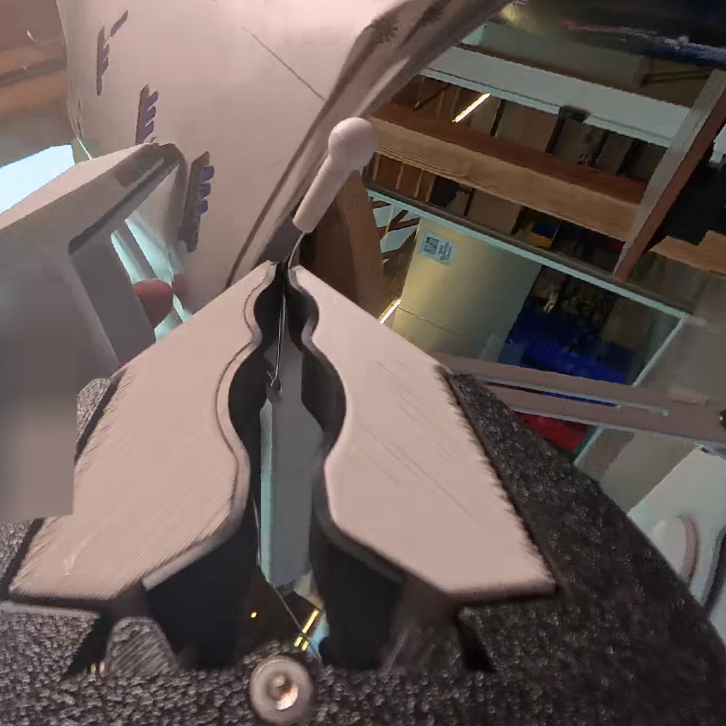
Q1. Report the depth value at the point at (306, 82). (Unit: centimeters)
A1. About 14 centimeters from the camera.

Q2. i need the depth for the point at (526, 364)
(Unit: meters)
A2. Close to 5.06 meters.

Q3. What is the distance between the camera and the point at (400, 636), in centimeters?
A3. It's about 7 centimeters away.

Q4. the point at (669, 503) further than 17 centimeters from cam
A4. Yes.

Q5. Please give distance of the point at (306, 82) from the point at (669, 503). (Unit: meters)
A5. My estimate is 0.27 meters.

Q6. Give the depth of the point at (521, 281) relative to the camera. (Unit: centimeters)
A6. Close to 431 centimeters.

